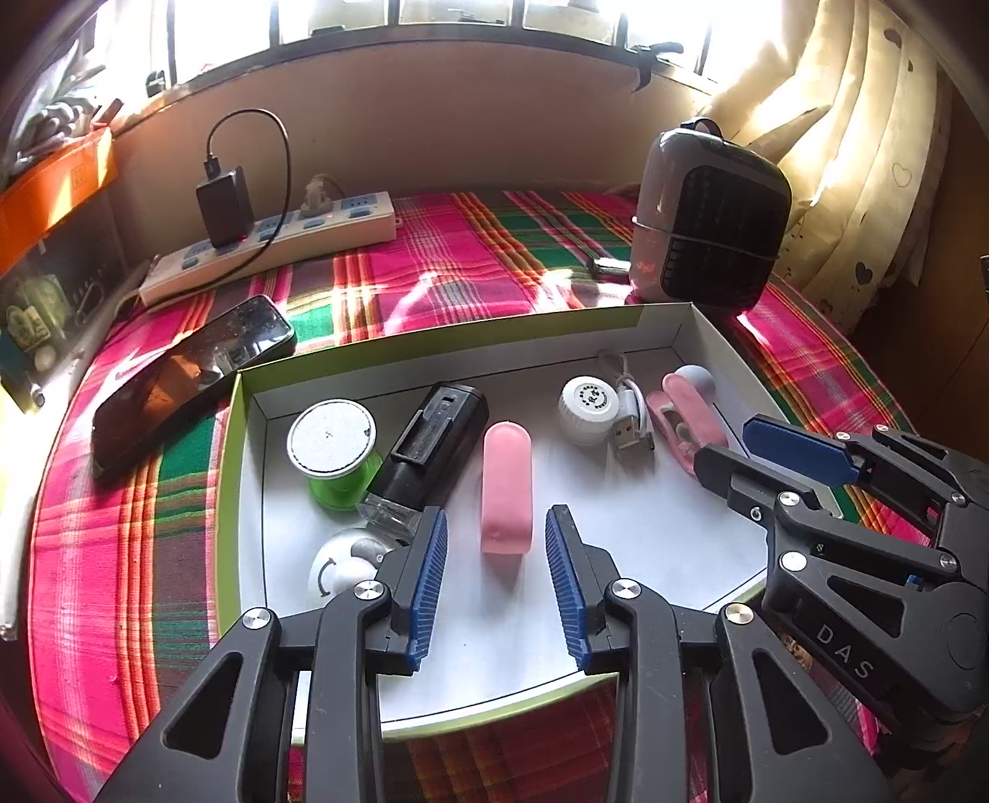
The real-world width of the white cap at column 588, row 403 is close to 2.5 cm.
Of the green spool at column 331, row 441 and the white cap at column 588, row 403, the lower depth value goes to the green spool.
